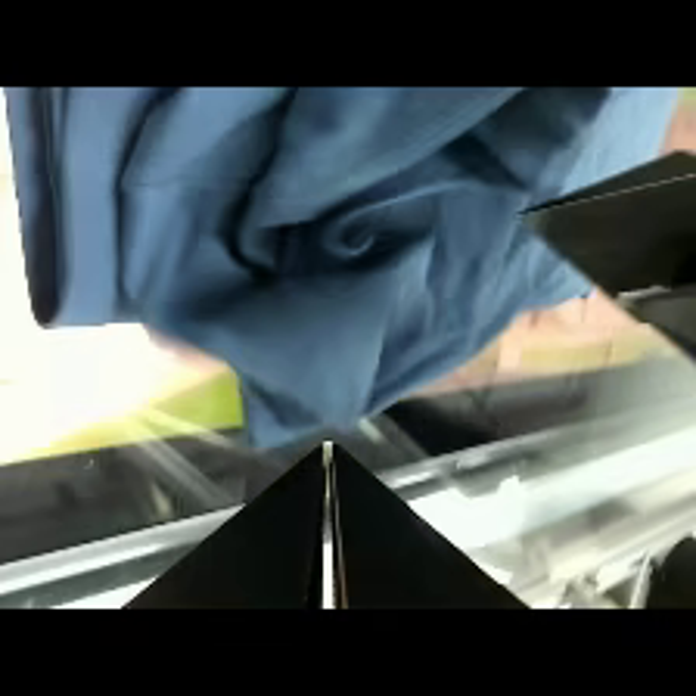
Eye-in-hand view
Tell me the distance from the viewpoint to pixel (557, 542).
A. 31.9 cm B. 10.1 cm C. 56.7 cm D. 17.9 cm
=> C
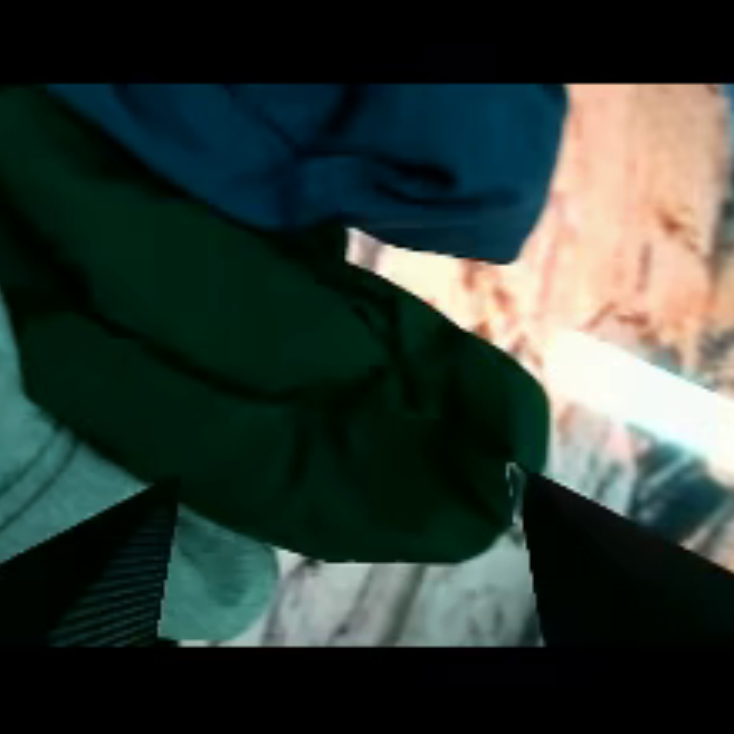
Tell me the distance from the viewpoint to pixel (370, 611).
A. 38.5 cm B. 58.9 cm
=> A
